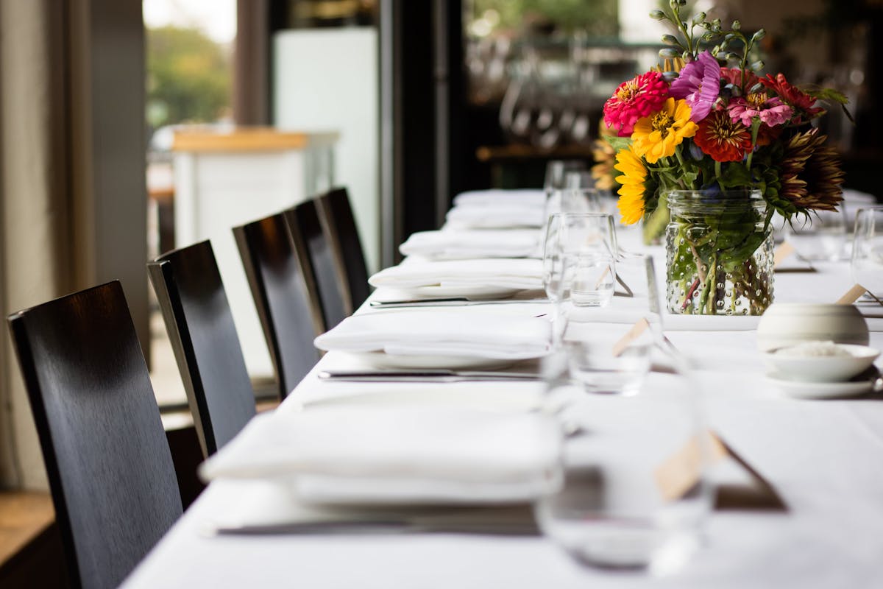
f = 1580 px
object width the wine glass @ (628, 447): 9 cm
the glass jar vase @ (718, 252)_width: 14 cm
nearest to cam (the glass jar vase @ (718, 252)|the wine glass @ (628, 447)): The wine glass
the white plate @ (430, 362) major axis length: 17 cm
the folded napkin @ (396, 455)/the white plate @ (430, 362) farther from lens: The white plate
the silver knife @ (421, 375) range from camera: 143 cm
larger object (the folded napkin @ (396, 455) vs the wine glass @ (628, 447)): The folded napkin
